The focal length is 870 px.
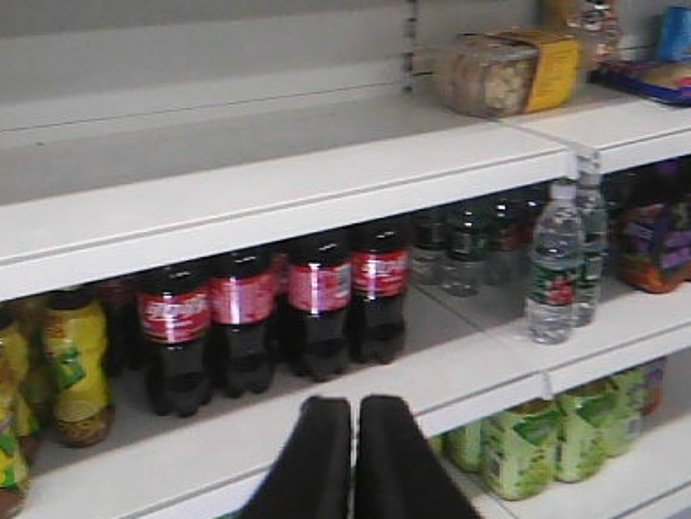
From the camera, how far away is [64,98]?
103.6 cm

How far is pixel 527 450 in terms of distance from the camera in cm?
122.8

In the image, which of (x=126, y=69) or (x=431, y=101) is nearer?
(x=126, y=69)

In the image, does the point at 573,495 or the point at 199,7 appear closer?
the point at 199,7

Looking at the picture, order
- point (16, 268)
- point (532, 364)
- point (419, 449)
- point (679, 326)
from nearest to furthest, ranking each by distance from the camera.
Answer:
point (419, 449) → point (16, 268) → point (532, 364) → point (679, 326)

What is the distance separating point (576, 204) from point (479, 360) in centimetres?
23.9

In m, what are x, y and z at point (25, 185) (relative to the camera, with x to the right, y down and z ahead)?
(-0.324, -0.076, 0.896)

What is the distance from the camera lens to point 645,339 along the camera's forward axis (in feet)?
3.949

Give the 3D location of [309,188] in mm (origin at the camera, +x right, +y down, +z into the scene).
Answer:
(-37, -72, 889)

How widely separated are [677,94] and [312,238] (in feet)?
1.726

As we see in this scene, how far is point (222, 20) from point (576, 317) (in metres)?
0.616

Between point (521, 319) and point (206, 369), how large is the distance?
18.60 inches

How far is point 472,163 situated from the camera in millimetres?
963

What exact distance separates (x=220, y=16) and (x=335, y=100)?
0.665 ft

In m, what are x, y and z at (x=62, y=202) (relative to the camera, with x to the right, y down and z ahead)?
(-0.272, -0.055, 0.849)

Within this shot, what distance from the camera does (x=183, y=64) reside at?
1097 mm

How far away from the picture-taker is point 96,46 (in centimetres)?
103.6

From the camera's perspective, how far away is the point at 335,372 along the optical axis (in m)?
1.107

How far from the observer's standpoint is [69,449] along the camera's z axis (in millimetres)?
972

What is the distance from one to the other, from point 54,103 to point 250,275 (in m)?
0.309

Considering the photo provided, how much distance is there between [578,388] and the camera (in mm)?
1257

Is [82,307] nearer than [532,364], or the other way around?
[82,307]

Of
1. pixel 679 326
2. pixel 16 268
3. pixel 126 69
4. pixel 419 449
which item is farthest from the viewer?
pixel 679 326
